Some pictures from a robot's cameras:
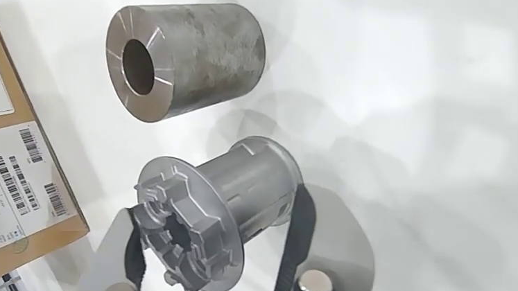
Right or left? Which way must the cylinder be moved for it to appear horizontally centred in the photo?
Right
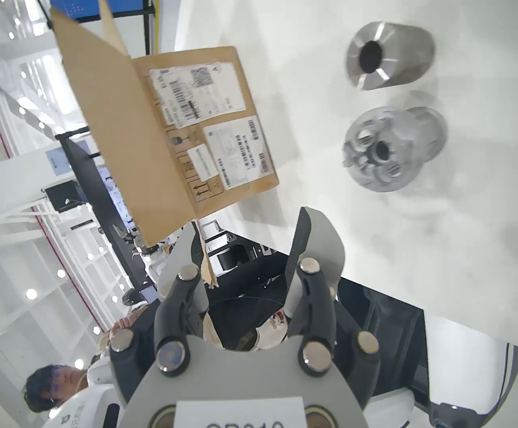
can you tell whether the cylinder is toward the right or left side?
Right
